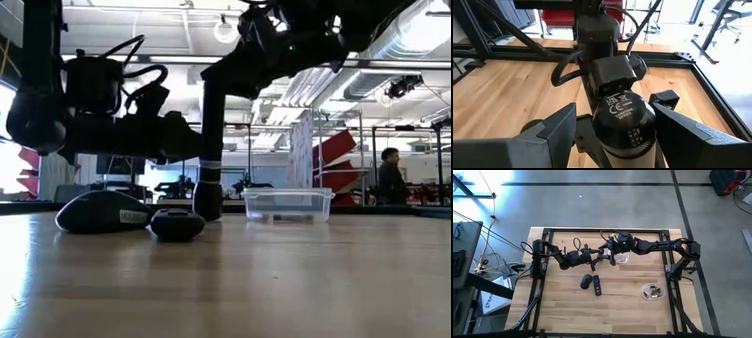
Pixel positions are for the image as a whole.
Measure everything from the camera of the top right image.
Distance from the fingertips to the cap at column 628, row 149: 3.5 cm.
